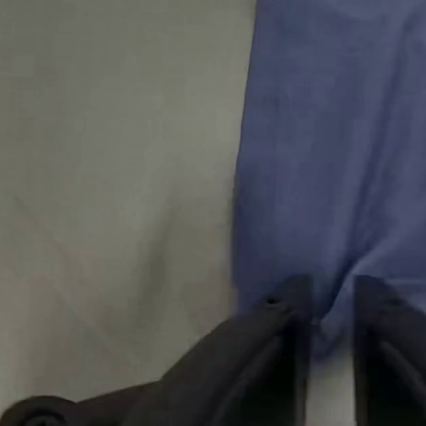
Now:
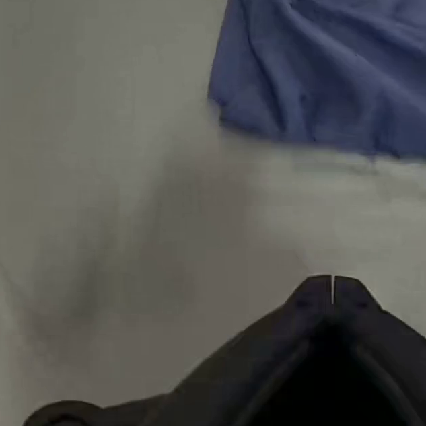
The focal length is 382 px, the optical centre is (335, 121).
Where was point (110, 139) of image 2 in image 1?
[162, 141]
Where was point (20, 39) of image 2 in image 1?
[66, 59]
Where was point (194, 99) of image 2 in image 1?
[234, 108]
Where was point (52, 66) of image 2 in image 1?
[100, 81]
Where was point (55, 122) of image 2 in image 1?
[109, 127]
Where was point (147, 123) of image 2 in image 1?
[194, 127]
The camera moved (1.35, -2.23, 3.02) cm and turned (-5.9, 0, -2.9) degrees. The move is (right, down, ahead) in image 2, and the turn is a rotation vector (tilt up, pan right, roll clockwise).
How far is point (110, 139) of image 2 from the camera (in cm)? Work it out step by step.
Match in image 1: (162, 141)
Lens distortion: too large to triangulate
Estimated depth: about 15.9 cm
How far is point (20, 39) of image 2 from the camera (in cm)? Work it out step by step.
Match in image 1: (66, 59)
Lens distortion: too large to triangulate
Estimated depth: about 17.5 cm
